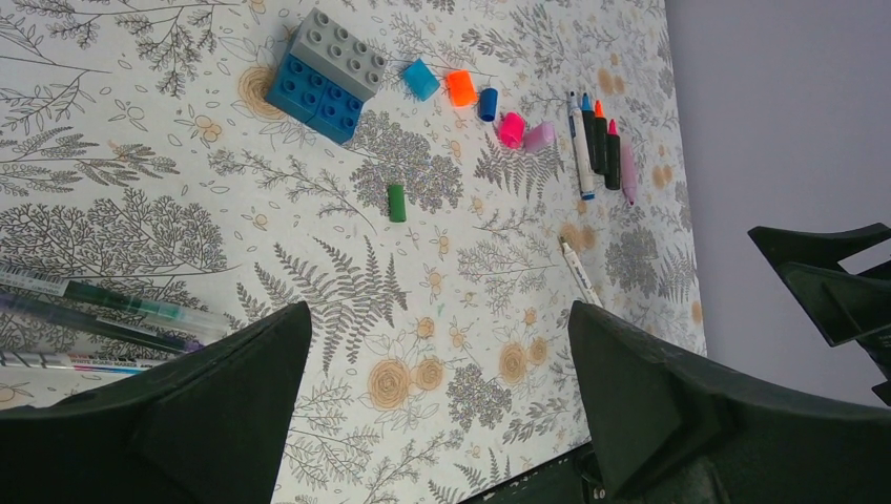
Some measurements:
### how wide would u say the blue-and-grey block at (326,47) is
A) 1.4 inches B) 0.7 inches
A

### depth of the chunky orange plastic cap at (462,91)
A) 17.2 inches B) 113.1 inches C) 60.4 inches D) 32.3 inches
A

### Camera distance of the slim blue plastic cap at (490,93)?
A) 3.9 inches B) 1.8 inches C) 8.4 inches D) 18.1 inches
D

